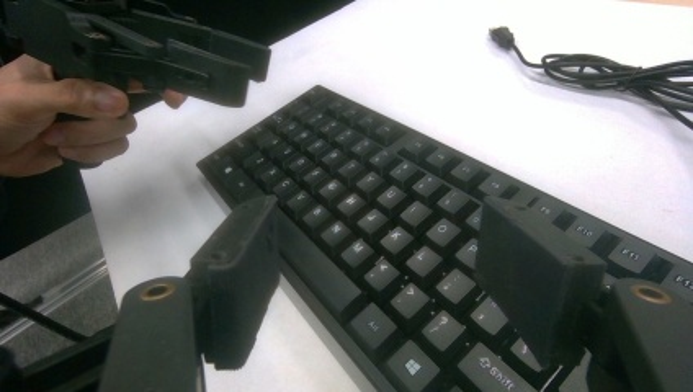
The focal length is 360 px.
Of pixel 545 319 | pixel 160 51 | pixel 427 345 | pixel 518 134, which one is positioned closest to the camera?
pixel 545 319

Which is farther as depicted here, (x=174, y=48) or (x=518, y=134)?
(x=518, y=134)

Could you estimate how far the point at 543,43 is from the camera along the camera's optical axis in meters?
0.310

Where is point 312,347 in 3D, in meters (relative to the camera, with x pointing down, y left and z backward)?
(0.076, 0.016, -0.180)

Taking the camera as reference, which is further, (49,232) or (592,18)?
(49,232)

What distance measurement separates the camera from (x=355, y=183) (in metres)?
0.212

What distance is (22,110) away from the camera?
185 mm

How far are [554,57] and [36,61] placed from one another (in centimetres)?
34.8

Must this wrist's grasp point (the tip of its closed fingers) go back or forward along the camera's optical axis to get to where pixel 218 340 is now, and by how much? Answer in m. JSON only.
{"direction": "back", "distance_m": 0.043}

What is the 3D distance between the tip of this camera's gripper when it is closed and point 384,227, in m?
0.077

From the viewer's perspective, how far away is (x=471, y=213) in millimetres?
183

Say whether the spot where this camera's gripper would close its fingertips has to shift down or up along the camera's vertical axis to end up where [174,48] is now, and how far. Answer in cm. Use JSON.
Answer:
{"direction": "up", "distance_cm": 8.0}

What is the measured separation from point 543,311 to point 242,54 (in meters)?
0.228

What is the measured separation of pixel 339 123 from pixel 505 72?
0.150 metres

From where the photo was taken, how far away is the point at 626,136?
22.0 cm

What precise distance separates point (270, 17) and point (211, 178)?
0.337 meters

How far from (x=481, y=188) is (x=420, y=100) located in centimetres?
13.1

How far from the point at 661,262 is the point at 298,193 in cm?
18.0

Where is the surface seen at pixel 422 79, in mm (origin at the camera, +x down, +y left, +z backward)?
(-105, -68, -314)

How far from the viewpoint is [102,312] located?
1033 mm

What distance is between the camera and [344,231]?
0.626 ft

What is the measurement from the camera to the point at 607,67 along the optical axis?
0.251 m

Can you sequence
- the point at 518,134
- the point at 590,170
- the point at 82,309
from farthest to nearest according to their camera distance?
the point at 82,309 > the point at 518,134 > the point at 590,170

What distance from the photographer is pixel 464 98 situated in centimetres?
28.2

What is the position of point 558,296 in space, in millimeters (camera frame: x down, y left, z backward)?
(19, -41, -67)

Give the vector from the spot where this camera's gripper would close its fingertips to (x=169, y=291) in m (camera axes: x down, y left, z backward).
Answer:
(0.009, 0.042, 0.047)

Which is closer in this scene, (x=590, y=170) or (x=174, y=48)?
(x=174, y=48)
